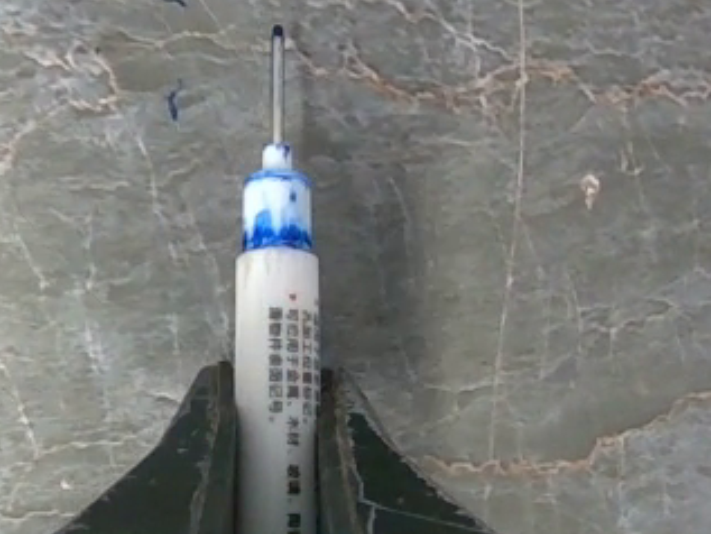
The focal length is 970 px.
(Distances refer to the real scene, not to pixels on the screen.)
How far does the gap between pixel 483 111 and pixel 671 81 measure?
0.097ft

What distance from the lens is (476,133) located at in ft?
0.50

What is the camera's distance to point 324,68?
0.15m

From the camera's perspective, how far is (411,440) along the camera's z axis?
0.16 metres

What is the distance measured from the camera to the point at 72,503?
6.14 inches

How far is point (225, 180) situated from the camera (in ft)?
0.49

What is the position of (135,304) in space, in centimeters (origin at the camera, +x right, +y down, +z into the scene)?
(-3.5, 0.6, 15.2)

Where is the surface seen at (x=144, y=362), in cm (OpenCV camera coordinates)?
(-3.4, 1.5, 15.3)

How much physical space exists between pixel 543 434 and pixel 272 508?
0.06 metres

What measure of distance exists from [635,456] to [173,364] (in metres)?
0.08

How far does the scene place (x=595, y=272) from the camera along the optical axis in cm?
15.7

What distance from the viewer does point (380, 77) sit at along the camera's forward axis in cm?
14.9

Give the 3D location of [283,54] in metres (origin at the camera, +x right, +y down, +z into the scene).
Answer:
(-0.011, -0.032, 0.147)

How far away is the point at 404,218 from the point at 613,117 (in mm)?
36

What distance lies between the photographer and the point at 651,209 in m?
0.16

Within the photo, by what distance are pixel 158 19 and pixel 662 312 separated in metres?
0.09

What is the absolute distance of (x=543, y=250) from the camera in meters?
0.16

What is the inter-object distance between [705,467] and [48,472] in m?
0.11
